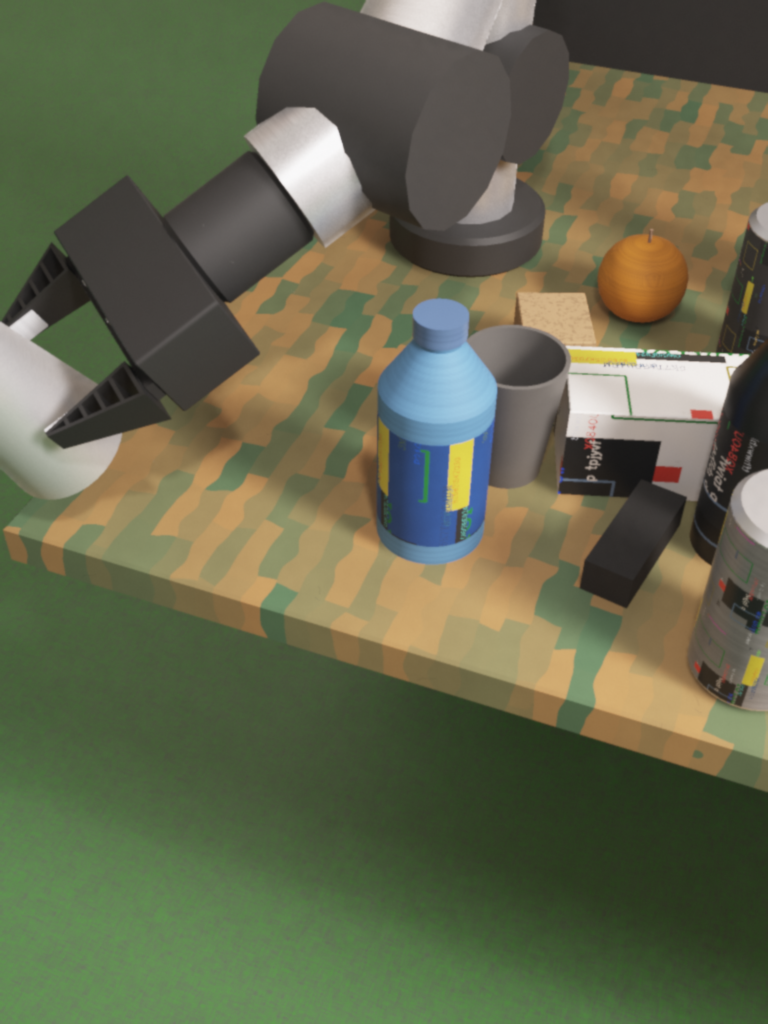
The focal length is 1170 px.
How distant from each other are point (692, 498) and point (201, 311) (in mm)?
337

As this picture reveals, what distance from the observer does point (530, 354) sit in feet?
2.44

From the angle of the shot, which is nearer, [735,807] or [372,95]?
[372,95]

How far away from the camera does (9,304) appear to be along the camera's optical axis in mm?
2319

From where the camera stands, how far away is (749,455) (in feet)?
2.11

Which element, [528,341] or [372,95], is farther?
[528,341]

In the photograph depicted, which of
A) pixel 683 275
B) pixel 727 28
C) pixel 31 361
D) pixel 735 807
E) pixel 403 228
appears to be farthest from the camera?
pixel 735 807

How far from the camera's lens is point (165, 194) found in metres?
2.65

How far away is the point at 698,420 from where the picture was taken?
704mm

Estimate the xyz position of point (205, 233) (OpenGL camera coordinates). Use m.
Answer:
(-0.096, 0.150, -0.630)

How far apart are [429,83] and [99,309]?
22.1 cm

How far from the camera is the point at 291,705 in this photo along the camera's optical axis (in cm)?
160.6

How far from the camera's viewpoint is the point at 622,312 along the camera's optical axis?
0.88 metres

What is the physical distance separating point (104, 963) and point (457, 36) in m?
1.10

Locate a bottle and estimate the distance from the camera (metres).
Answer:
(434,440), 0.639 metres

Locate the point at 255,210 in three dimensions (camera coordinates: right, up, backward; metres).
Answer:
(-0.069, 0.162, -0.629)

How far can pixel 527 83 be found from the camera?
0.85 m

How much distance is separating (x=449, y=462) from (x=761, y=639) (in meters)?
0.19
